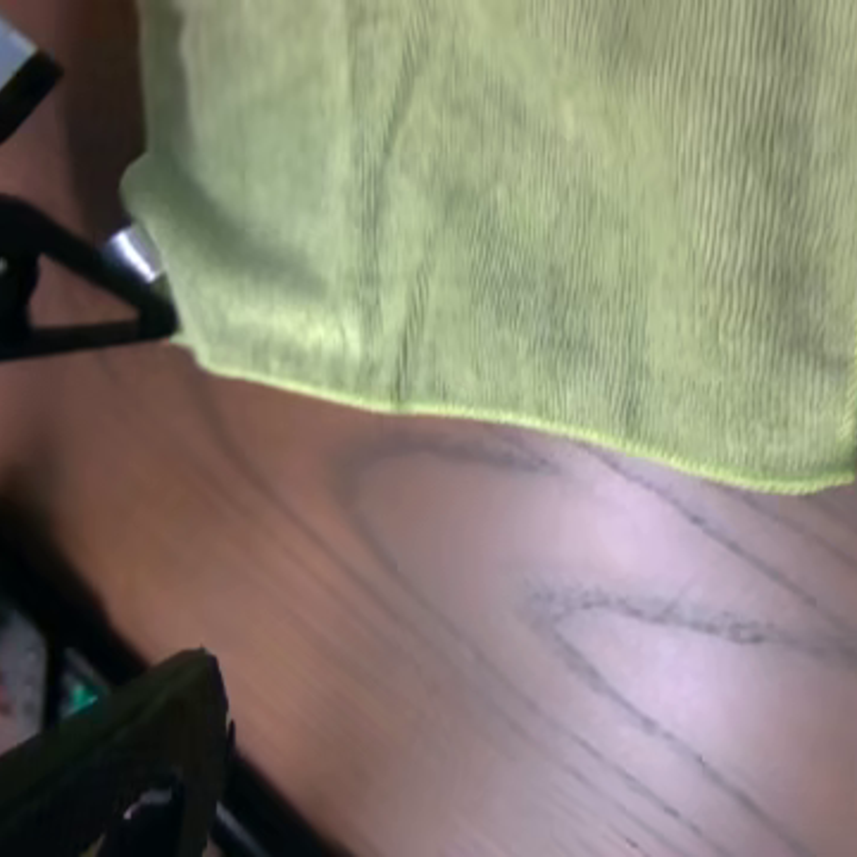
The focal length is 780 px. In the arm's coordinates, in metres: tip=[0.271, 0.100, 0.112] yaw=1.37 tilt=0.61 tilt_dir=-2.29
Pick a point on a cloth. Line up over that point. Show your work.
Cloth: at (510, 210)
Spot straight below the gripper: (794, 504)
Error right in the image ≈ -0.088 m
Error up in the image ≈ 0.080 m
Image right, in the arm's axes = (cos(yaw), sin(yaw)) = (cos(1.37), sin(1.37)) = (0.199, 0.980)
Image up, in the arm's axes = (-sin(yaw), cos(yaw)) = (-0.980, 0.199)
Move = error right × image right + error up × image up = -0.088 × (0.199, 0.980) + 0.080 × (-0.980, 0.199) = (-0.096, -0.070) m
Target = tip + move = (0.271, 0.100) + (-0.096, -0.070) = (0.175, 0.030) m
Length of the move = √((-0.096)² + (-0.070)²) = 0.119 m
Lined up to begin with (within 0.02 m)? 0.119 ≥ 0.02, so no
